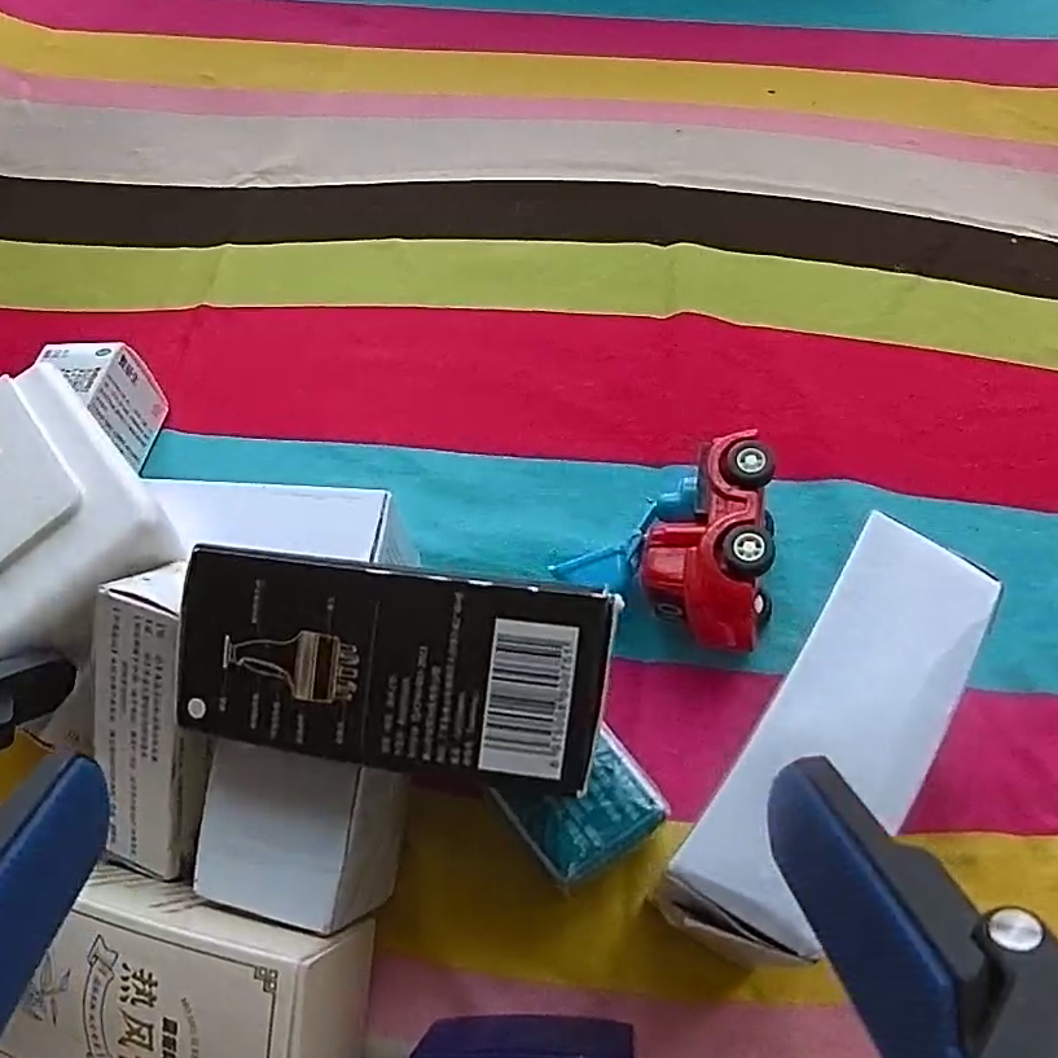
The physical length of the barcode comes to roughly 2.7 cm.
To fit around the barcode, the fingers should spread 1.5 cm.
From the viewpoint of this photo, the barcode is 13.7 cm away.
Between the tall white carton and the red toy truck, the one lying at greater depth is the red toy truck.
